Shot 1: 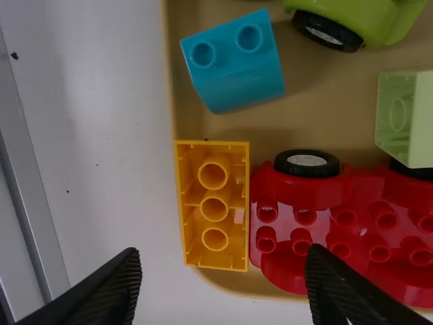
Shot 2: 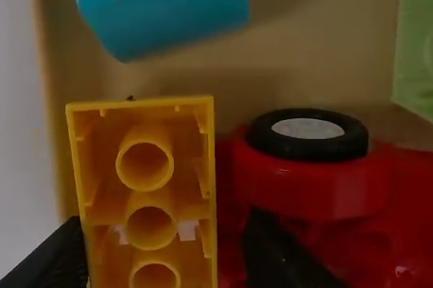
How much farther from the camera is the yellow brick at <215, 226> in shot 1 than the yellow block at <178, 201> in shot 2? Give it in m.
0.040 m
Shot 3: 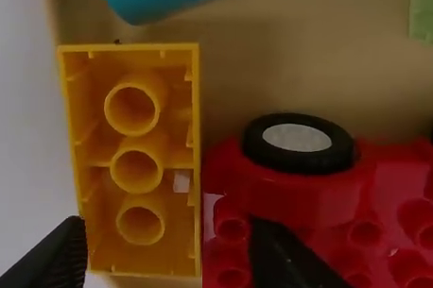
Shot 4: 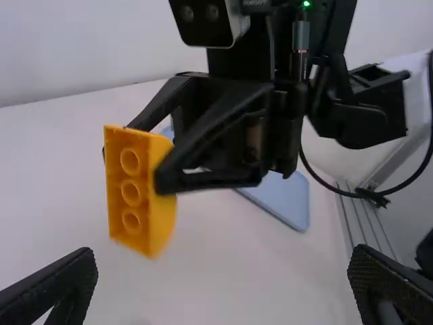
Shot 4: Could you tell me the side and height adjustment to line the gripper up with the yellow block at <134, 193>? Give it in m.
0.042 m left, then 0.005 m up
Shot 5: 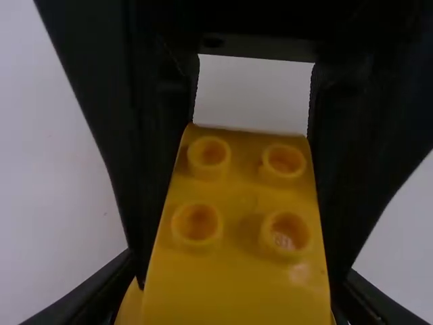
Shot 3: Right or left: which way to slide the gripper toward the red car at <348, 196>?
right
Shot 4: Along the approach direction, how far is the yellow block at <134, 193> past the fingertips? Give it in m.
0.037 m
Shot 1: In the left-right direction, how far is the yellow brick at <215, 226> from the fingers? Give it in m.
0.004 m left
